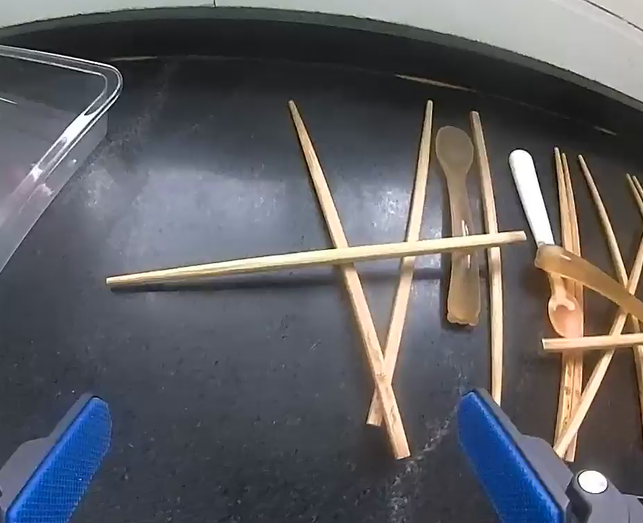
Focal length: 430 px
| the spot at column 442, row 337 distance from lens (millimeters) | 213 |
| the spot at column 327, row 500 or the spot at column 461, row 84 farther away | spot at column 461, row 84 |
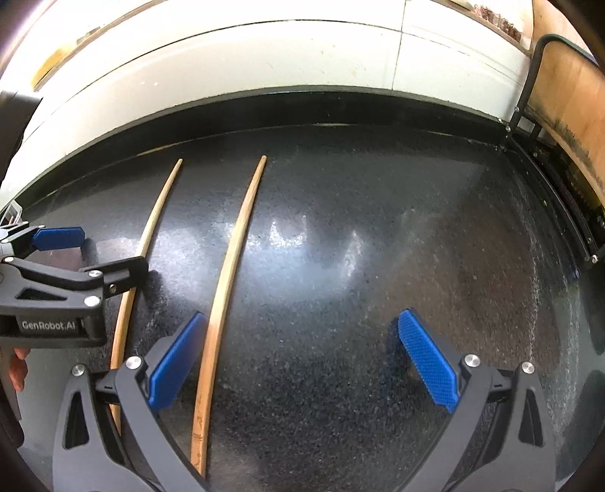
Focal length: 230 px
| the spot at column 200, row 292 distance from lens (millimeters) | 132 |
| the spot at column 263, row 271 or the spot at column 114, row 202 farther away | spot at column 114, row 202 |
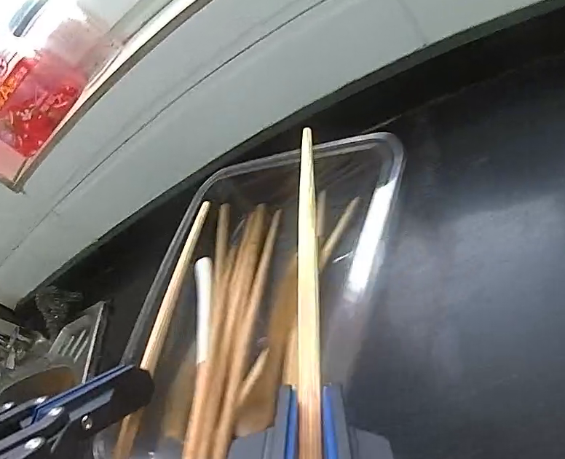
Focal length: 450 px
| the spot at column 207, row 146 distance from lens (millimeters) | 432 |
| the spot at column 471, row 231 or the spot at column 104, row 187 farther away | spot at column 104, row 187 |
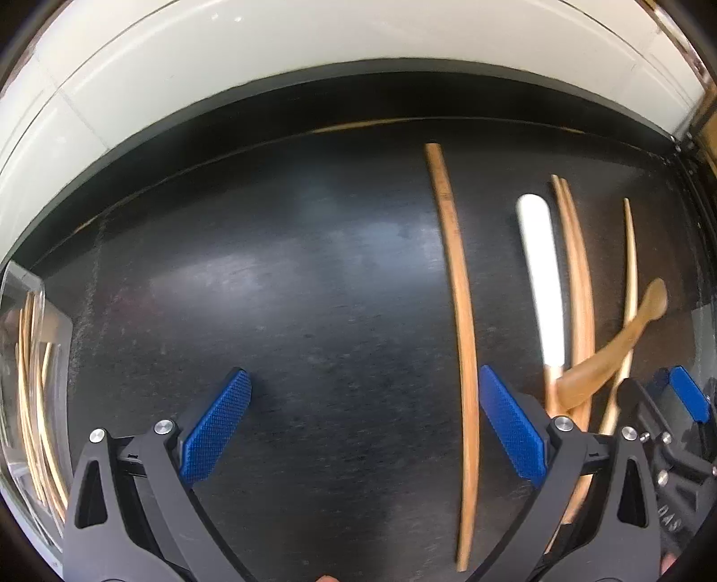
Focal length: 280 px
| the spot at column 441, row 120 distance from lens (millimeters) | 138 |
